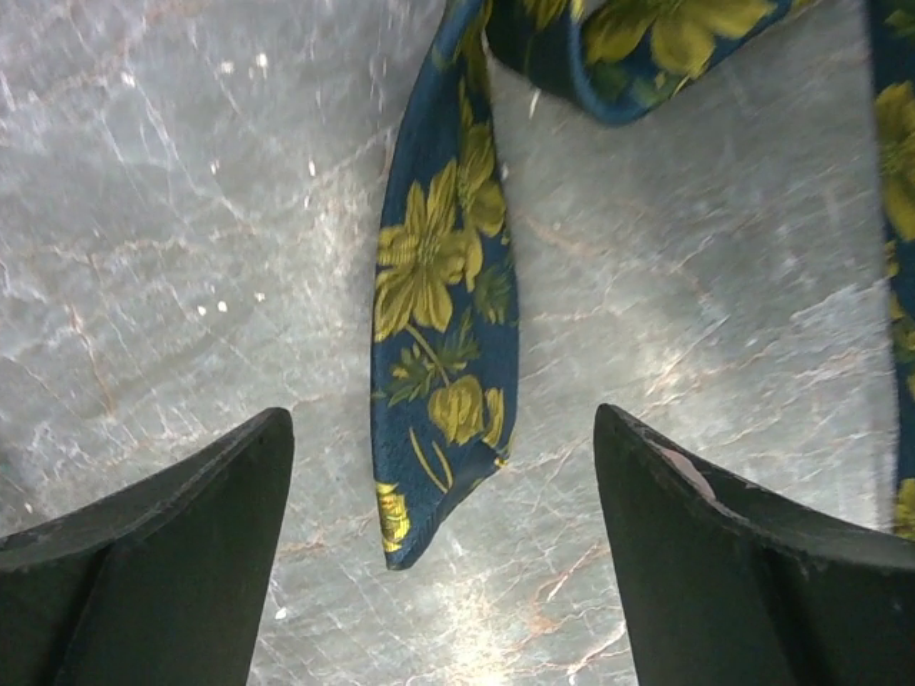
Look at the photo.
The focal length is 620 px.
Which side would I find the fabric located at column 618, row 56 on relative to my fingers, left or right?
Confirmed: right.
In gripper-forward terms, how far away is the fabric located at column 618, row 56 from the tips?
Still 8.3 cm.
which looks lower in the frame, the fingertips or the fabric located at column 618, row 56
In the frame, the fingertips appear lower than the fabric located at column 618, row 56.
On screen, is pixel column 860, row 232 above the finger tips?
Yes.
